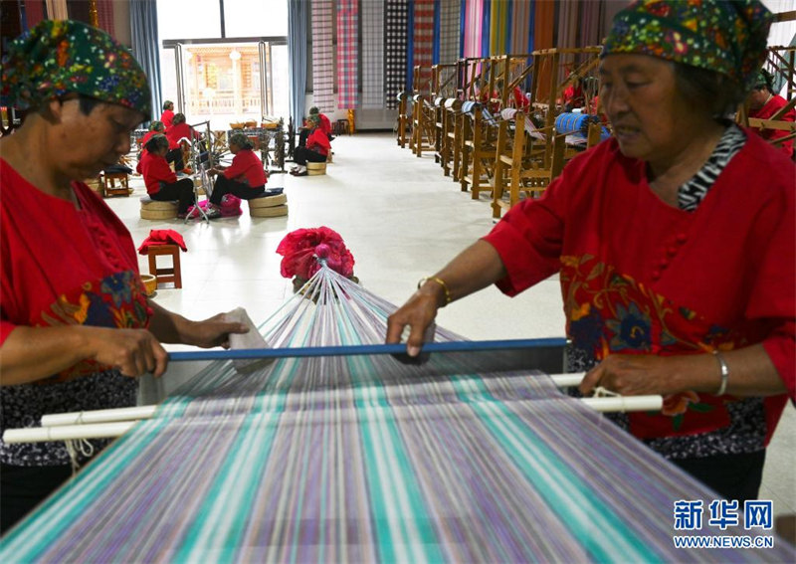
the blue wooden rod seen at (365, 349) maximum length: 55 centimetres
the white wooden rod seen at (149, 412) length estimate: 68 centimetres
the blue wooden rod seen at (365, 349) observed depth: 149 centimetres
